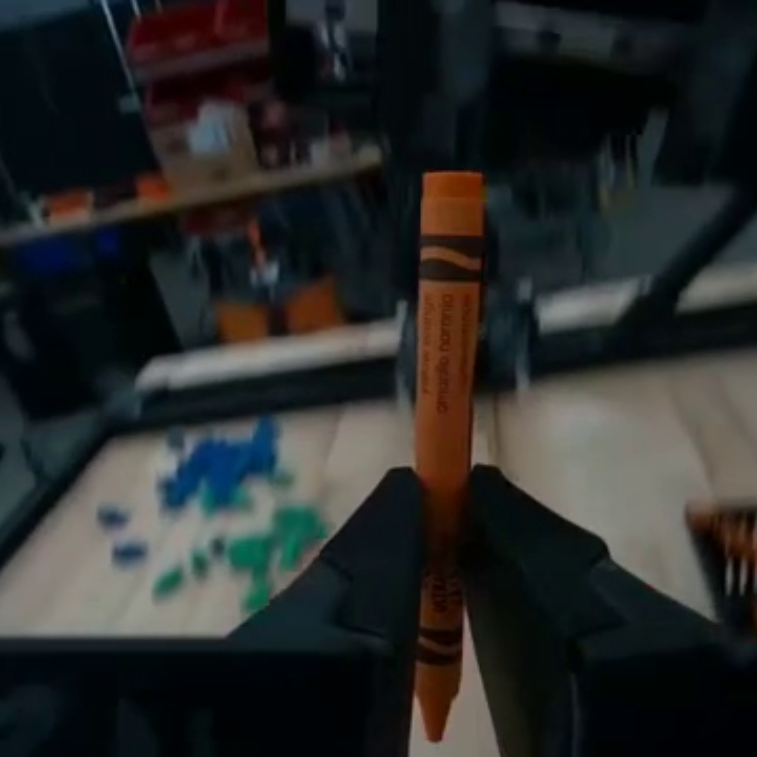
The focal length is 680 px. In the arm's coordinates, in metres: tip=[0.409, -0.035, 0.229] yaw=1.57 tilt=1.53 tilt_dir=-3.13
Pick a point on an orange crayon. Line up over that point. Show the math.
Orange crayon: pixel (444, 400)
Where the gripper would land: (454, 503)
Error right in the picture: about 0.001 m
Error up in the picture: about -0.001 m
Picture right, in the arm's axes = (cos(yaw), sin(yaw)) = (cos(1.57), sin(1.57)) = (0.001, 1.000)
Picture up, in the arm's axes = (-sin(yaw), cos(yaw)) = (-1.000, 0.001)
Move = error right * picture right + error up * picture up = 0.001 * (0.001, 1.000) + (-0.001) * (-1.000, 0.001) = (0.001, 0.001) m
New position = tip + move = (0.409, -0.035) + (0.001, 0.001) = (0.410, -0.034) m
Length of the move = sqrt(0.001^2 + 0.001^2) = 0.001 m
Lined up already (within 0.02 m)? 0.001 < 0.02, so yes
